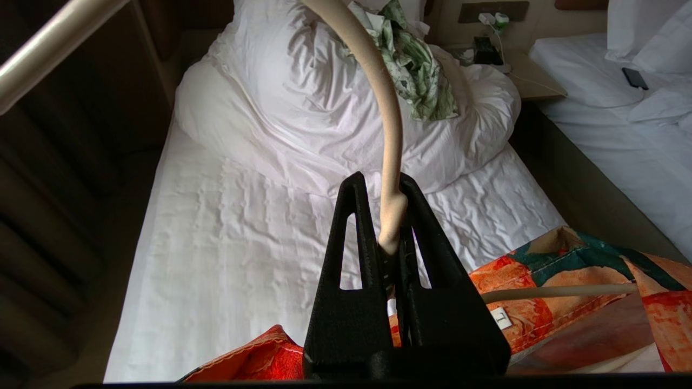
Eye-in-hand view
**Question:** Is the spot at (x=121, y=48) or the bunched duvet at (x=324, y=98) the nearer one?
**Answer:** the bunched duvet at (x=324, y=98)

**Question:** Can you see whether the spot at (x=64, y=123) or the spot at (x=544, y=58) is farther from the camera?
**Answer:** the spot at (x=544, y=58)

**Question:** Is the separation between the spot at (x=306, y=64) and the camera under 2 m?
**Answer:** yep

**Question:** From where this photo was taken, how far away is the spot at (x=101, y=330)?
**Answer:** 1.36 m

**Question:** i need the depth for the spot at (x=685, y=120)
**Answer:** 1.22 m

